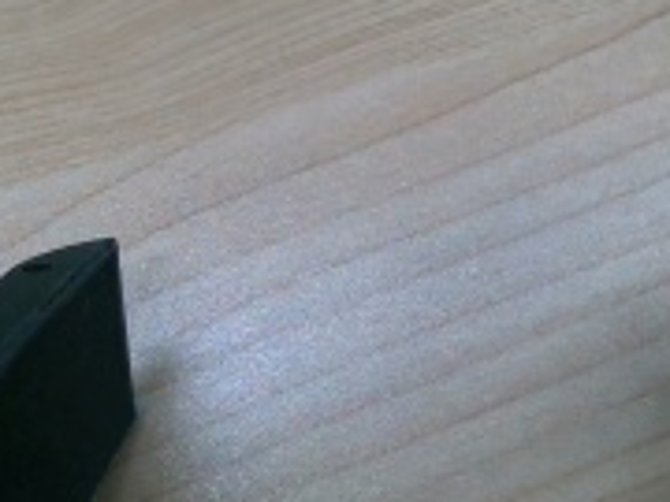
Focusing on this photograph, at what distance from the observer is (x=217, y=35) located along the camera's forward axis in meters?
0.133

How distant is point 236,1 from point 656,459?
3.78 inches

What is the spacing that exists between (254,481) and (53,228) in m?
0.047

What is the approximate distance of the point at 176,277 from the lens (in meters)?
0.113

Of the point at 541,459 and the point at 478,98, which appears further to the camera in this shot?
the point at 478,98

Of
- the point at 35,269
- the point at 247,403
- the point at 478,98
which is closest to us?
the point at 35,269

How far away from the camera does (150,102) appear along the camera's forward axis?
0.417 feet

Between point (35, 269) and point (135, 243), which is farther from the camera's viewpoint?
point (135, 243)

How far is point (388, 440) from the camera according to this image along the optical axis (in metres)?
0.102

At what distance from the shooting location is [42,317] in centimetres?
7.2

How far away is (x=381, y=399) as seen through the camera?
0.104m

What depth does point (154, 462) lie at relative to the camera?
0.332 feet

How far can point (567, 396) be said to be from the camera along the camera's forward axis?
10.4 cm

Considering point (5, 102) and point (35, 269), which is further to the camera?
point (5, 102)

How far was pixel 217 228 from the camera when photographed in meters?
0.116

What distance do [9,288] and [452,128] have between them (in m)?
0.071

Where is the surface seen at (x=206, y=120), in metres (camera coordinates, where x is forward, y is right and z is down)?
(0.125, -0.020, -0.020)

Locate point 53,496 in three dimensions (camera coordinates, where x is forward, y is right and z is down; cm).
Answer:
(7.4, -2.5, 2.2)

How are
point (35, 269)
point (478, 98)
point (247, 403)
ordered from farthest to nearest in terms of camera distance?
point (478, 98), point (247, 403), point (35, 269)

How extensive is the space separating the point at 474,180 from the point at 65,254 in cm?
6.1

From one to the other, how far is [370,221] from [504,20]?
1.77 inches

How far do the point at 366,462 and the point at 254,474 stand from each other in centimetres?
1.4

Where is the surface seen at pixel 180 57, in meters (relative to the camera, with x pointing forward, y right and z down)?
(0.131, -0.025, -0.031)
